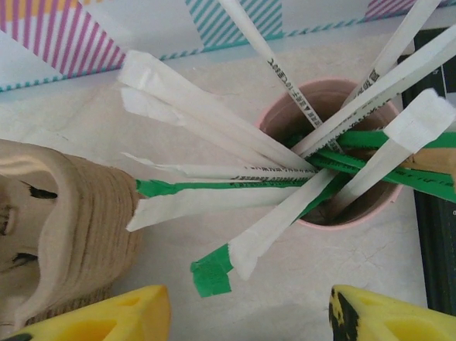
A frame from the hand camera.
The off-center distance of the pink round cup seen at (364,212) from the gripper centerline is 7.4 centimeters to the right.
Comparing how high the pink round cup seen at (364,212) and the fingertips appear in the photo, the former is higher.
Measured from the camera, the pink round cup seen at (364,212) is 19.2 centimeters away.
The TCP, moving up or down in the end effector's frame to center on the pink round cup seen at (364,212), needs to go 2.7 centimeters down.
